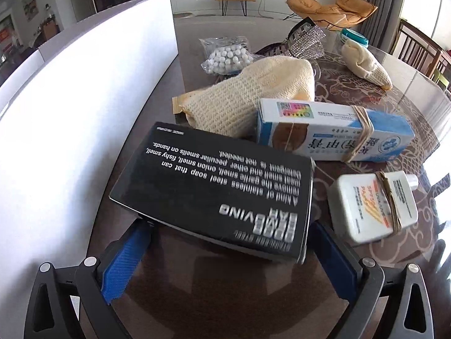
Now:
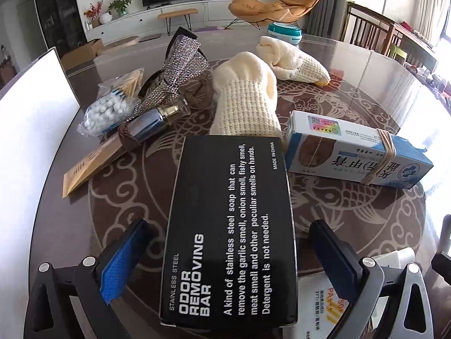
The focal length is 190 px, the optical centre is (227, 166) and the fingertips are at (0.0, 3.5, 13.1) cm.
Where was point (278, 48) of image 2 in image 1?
[363, 52]
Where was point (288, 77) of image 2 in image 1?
[365, 76]
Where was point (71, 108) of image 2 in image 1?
[172, 50]
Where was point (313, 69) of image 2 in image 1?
[382, 75]
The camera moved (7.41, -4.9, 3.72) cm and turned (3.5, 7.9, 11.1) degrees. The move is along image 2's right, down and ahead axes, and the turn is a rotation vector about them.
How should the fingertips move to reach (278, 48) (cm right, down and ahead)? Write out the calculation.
In image 1: (363, 52)
Lens distortion: too large to triangulate
Depth ≈ 17.3 cm
Right of the camera ≈ 5.6 cm
Down from the camera ≈ -12.9 cm
Offset = (right, down, depth) - fingertips = (5.6, -12.9, 17.3) - (0.0, 3.5, 13.1) = (5.6, -16.4, 4.2) cm
Between the fingers? no
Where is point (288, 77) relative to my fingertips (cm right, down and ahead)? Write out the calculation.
In image 1: (365, 76)
Lens distortion: too large to triangulate
Depth ≈ 20.2 cm
Right of the camera ≈ 7.4 cm
Down from the camera ≈ -10.8 cm
Offset = (right, down, depth) - fingertips = (7.4, -10.8, 20.2) - (0.0, 3.5, 13.1) = (7.4, -14.3, 7.1) cm
Between the fingers? no
